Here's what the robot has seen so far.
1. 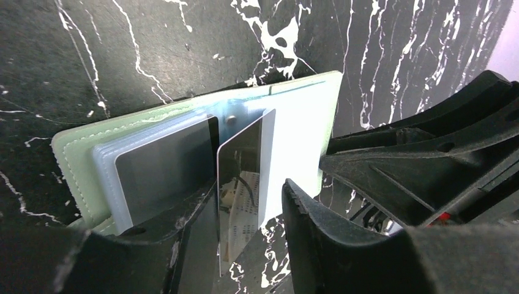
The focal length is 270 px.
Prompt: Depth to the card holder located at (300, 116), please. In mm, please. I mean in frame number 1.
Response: 167 mm

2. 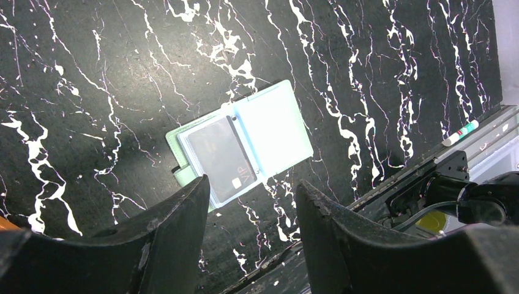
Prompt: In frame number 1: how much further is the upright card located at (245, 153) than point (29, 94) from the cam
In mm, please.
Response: 44 mm

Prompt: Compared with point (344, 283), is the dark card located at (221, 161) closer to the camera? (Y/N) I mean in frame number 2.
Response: N

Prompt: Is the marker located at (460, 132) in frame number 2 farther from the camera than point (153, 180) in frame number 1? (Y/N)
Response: Y

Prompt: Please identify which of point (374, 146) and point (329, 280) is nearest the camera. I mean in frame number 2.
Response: point (329, 280)

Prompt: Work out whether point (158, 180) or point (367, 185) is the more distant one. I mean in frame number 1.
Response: point (367, 185)

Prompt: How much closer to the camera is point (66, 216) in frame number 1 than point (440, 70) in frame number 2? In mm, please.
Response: 326 mm

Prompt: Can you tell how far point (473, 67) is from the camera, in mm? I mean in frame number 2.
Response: 470 mm

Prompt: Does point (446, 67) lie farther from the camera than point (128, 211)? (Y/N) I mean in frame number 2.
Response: Y

